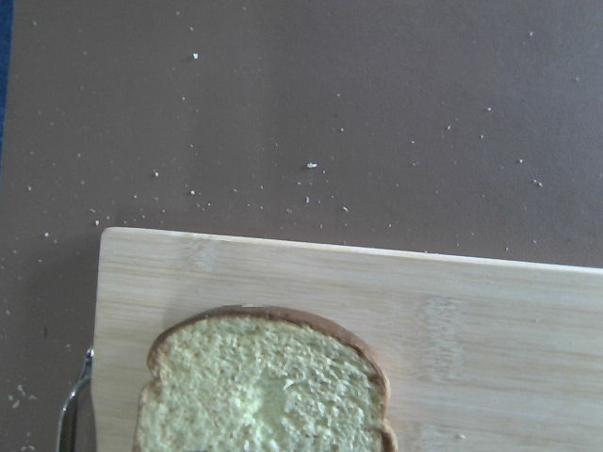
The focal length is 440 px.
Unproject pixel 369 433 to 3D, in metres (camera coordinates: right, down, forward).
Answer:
(0.028, 0.086, 0.179)

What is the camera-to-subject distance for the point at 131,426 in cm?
20.9

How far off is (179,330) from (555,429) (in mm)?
166

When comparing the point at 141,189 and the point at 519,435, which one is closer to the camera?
the point at 519,435

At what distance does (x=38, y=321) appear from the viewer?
0.769 ft

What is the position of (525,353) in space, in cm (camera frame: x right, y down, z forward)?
(9.5, 5.5, 18.6)

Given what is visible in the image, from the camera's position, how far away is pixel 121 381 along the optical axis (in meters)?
0.21

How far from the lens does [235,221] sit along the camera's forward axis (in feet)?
0.72

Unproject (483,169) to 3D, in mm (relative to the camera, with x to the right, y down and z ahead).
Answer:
(85, -26, 203)

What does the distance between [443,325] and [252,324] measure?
0.271 ft

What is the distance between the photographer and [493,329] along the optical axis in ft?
0.62

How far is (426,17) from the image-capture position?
0.672 ft

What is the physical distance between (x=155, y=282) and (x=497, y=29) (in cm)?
19.9

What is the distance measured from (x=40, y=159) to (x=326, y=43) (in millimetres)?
161

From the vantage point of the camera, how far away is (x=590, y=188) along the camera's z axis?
0.649ft

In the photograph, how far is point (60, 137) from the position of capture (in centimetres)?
23.0

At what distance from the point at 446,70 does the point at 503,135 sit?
1.59 inches

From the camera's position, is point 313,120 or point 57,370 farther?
point 57,370

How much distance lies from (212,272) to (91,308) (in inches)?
3.04

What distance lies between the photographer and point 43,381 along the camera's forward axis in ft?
0.77

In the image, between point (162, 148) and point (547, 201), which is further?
point (162, 148)
